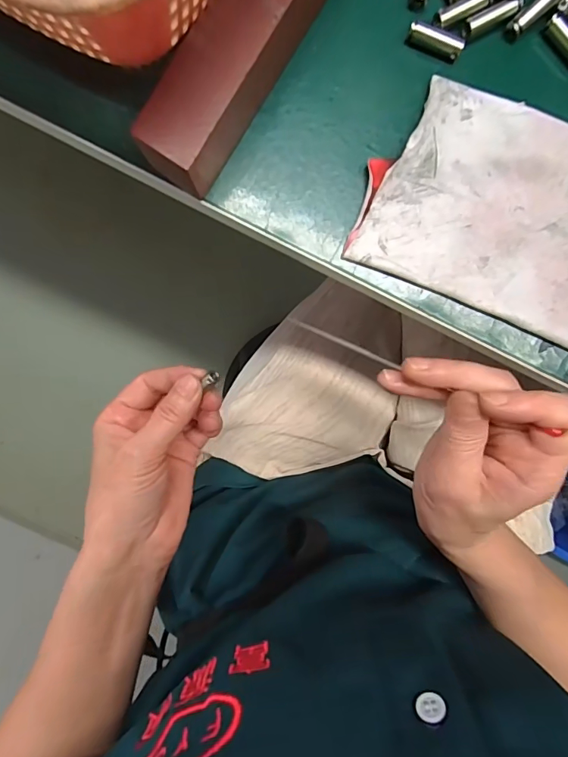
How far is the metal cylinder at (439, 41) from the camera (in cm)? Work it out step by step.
Edges: (408, 30), (461, 52)
Actual span ≈ 2.5 cm
Span in pixels = sqrt((461 - 408)^2 + (52 - 30)^2) = 57 px
Focal length ≈ 440 px
Depth = focal length * actual span / span in pixels = 440 * 2.5 / 57 = 19.3 cm
